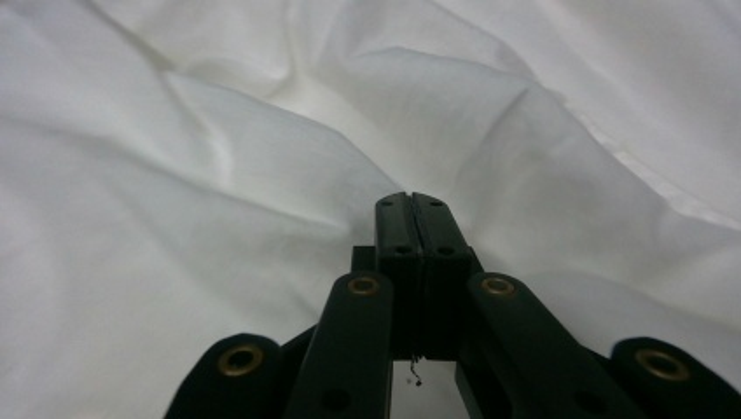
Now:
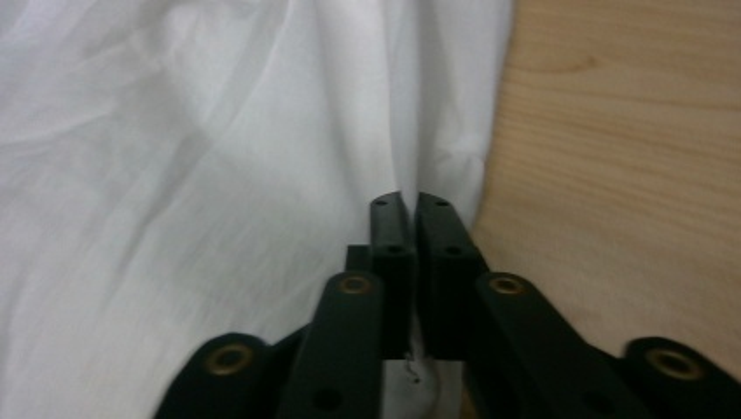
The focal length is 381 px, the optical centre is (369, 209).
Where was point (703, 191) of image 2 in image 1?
out of view
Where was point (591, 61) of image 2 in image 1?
out of view
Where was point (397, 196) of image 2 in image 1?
moved
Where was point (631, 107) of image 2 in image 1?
out of view
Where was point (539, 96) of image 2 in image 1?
out of view
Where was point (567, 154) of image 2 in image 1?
out of view
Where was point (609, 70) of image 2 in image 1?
out of view
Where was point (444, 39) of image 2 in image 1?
out of view
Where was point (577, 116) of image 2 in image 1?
out of view
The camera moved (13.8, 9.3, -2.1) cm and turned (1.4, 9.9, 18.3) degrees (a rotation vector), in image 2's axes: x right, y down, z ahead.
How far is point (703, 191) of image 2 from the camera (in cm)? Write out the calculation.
In image 1: out of view, so can't triangulate
Depth by eye ≈ 11.3 cm
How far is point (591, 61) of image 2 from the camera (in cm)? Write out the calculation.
In image 1: out of view, so can't triangulate
Depth by eye ≈ 13.9 cm
